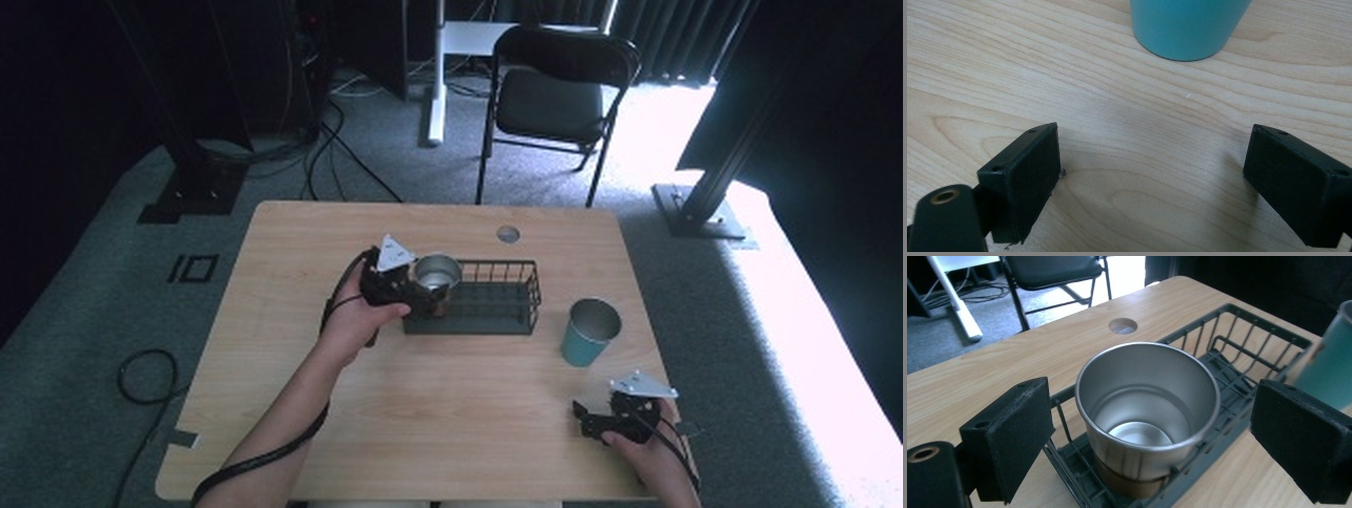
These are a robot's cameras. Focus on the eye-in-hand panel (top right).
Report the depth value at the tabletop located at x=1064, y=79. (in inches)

4.9 in

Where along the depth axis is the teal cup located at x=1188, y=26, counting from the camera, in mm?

106 mm

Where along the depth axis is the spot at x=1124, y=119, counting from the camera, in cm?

11.2 cm

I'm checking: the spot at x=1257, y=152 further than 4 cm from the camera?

yes

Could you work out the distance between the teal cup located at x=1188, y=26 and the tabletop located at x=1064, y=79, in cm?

6.9 cm

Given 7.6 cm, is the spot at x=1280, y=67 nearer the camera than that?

no

